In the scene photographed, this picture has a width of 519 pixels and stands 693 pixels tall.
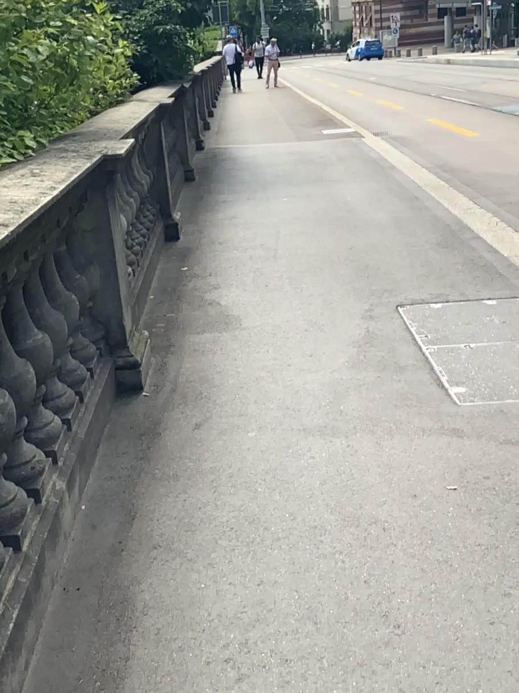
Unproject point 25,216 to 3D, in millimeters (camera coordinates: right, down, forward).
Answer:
(-539, -300, 2087)

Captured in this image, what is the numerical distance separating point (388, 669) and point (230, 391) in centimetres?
176

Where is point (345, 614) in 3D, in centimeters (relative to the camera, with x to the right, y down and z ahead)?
(22, 68, 236)

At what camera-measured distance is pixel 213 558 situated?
2.65 m

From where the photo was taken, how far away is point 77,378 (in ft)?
11.2

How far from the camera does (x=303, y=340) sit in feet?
14.0

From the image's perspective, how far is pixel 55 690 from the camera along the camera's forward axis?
2.16 m

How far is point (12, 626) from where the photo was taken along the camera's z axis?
7.01 feet

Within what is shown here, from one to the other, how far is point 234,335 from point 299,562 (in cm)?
189

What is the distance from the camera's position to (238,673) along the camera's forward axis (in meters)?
2.17

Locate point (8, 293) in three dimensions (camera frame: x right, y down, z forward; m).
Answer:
(-0.68, -0.14, 2.45)

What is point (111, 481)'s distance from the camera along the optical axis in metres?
3.14

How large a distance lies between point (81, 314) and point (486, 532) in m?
1.76

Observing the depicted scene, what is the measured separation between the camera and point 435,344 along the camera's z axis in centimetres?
408

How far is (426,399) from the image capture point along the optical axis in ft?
11.7
